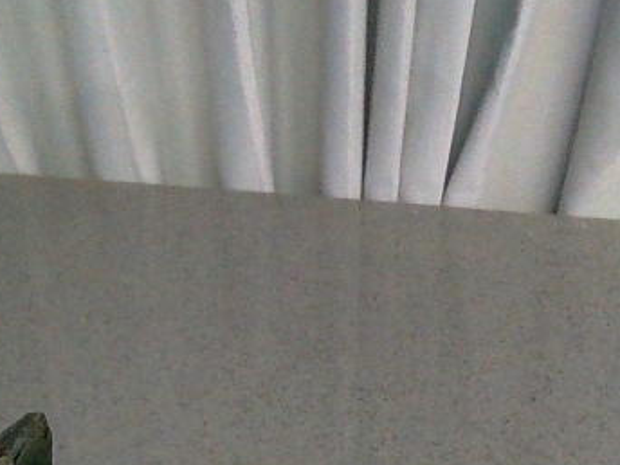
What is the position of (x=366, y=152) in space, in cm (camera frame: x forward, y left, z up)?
(67.0, -5.2, 7.3)

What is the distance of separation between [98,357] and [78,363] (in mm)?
14

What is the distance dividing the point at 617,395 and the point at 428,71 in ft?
0.97

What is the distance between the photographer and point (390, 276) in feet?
1.86

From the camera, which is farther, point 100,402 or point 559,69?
point 559,69

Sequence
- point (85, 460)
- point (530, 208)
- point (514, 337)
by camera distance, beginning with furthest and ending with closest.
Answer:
point (530, 208) → point (514, 337) → point (85, 460)

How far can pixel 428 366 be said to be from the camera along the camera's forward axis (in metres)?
0.47

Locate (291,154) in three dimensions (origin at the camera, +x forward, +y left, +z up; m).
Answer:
(0.701, 0.019, 0.075)

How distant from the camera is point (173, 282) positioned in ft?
1.86

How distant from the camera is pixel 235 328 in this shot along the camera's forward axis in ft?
1.68

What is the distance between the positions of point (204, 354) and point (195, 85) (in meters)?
0.30

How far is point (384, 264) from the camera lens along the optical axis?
1.915ft

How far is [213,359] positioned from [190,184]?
0.30 m

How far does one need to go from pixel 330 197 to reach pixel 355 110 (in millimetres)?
92

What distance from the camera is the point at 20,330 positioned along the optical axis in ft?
1.68

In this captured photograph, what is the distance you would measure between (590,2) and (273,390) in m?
0.38

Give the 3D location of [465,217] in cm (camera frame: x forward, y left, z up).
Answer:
(64.8, -13.9, 1.3)

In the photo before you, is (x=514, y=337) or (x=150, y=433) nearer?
(x=150, y=433)

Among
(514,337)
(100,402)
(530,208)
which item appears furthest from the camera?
(530,208)

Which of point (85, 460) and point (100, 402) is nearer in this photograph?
point (85, 460)

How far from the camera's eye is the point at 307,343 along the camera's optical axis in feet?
1.62

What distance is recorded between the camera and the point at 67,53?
68.3 centimetres

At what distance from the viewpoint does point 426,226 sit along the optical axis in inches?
25.06
